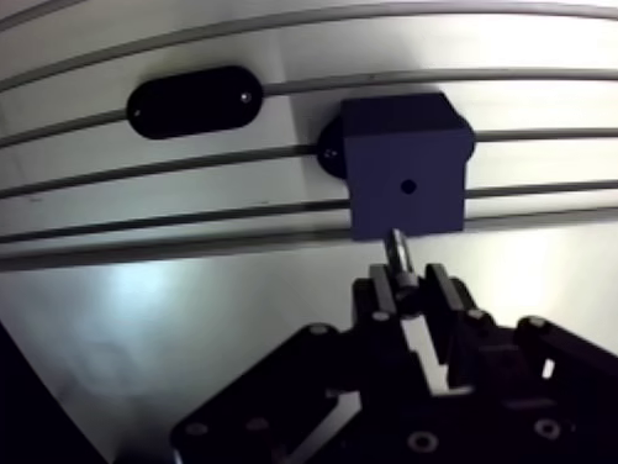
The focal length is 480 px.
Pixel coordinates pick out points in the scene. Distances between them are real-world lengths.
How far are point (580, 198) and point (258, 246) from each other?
0.283m

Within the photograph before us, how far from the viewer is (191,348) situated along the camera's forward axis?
1.539 ft

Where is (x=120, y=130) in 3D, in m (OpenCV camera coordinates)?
(-0.149, -0.080, 0.347)

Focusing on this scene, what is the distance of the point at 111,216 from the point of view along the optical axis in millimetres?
393

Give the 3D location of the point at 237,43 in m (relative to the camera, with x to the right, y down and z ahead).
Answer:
(-0.050, -0.130, 0.308)

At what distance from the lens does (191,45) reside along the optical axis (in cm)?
30.9

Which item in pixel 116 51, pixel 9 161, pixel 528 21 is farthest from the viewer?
pixel 9 161

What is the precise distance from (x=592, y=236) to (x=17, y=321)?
0.607 meters

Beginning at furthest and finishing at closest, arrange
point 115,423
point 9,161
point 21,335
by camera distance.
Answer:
1. point 115,423
2. point 21,335
3. point 9,161

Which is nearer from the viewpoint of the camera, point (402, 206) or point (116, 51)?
point (402, 206)

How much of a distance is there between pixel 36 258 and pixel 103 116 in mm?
180

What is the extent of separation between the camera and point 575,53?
0.293 meters

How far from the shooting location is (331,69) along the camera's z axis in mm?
316

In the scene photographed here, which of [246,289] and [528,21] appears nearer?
[528,21]

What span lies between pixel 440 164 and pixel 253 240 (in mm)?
182

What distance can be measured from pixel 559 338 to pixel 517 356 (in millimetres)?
24

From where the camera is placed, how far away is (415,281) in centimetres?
16.9

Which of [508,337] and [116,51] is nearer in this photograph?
[508,337]

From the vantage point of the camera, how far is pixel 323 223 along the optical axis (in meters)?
0.391

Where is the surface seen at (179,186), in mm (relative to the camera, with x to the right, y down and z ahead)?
(-105, -37, 374)

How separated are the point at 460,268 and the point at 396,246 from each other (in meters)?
0.226

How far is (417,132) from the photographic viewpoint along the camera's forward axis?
268 millimetres

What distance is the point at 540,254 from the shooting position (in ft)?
1.271
